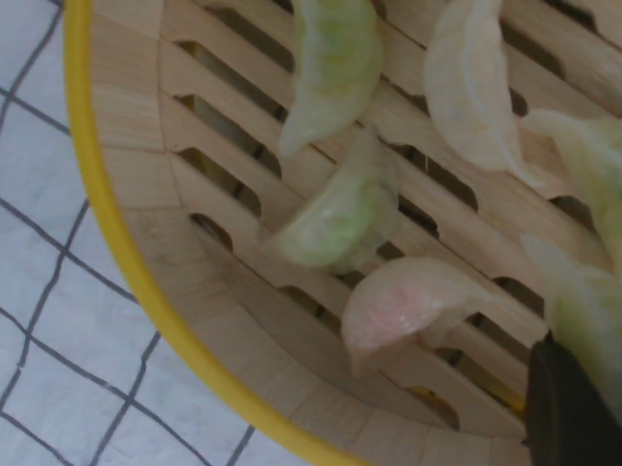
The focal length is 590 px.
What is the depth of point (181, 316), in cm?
16.6
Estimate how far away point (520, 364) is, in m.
0.170
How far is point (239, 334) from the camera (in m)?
0.179
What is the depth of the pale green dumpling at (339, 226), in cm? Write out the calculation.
True span ~ 4.0 cm
Endpoints: (305, 267), (394, 163)
Apparent span = sqrt((394 - 305)**2 + (267 - 163)**2) = 137 px
Distance from the camera = focal length * true span / apparent span = 590 * 4.0 / 137 = 17.2 cm
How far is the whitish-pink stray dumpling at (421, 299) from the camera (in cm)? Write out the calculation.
True span ~ 4.1 cm
Endpoints: (341, 333), (472, 279)
Apparent span = sqrt((472 - 341)**2 + (333 - 279)**2) = 142 px
Distance from the camera = focal length * true span / apparent span = 590 * 4.1 / 142 = 17.0 cm
